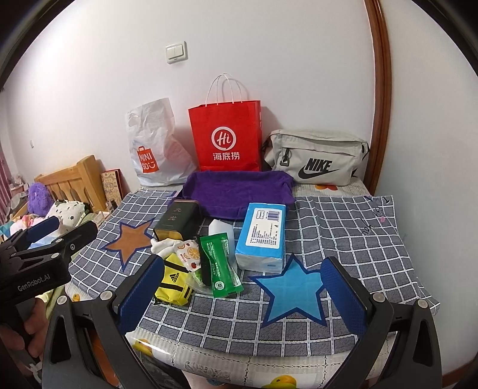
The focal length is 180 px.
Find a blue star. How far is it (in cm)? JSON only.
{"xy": [292, 291], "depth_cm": 30.7}
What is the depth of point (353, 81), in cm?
49.7
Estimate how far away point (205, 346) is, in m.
0.228
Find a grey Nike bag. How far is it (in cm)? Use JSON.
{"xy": [314, 157], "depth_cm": 56.3}
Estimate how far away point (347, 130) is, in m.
0.616
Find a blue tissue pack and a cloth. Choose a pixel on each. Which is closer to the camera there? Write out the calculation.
Blue tissue pack: pixel (261, 245), depth ≈ 34.2 cm
Cloth: pixel (224, 195), depth ≈ 58.6 cm
Comparison: 34.2 < 58.6
Closer to the camera: blue tissue pack
